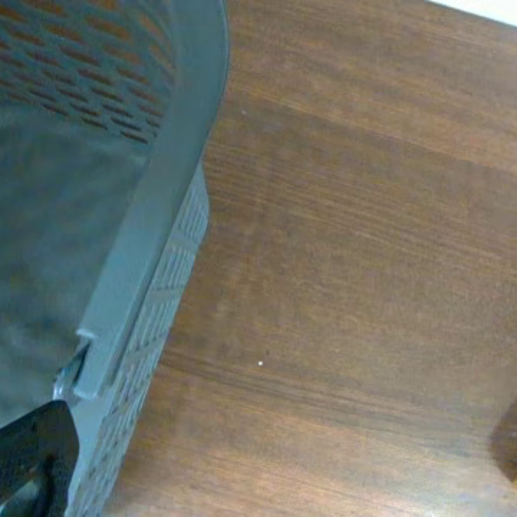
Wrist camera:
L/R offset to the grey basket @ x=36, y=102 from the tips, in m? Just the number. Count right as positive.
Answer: -0.238
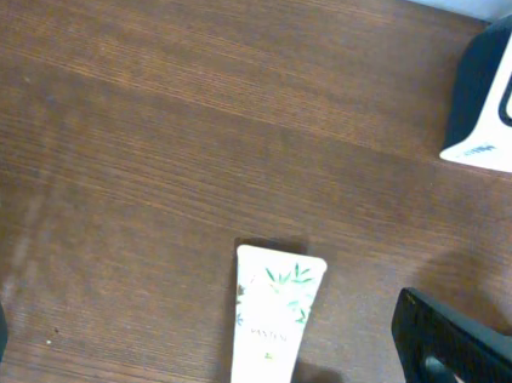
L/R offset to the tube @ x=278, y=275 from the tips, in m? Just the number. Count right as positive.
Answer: 0.064
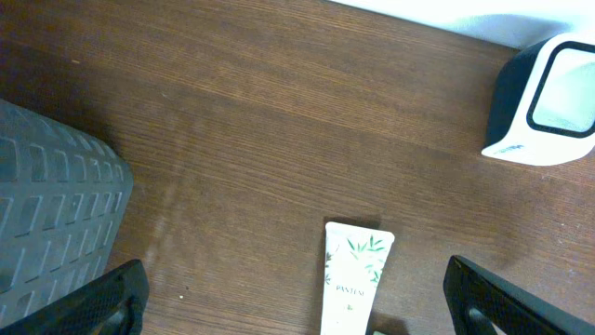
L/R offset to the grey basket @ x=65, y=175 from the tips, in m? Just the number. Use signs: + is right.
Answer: -0.168
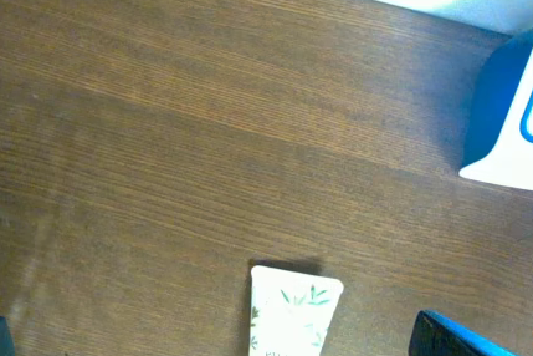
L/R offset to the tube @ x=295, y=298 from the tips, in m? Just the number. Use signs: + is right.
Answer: 0.066
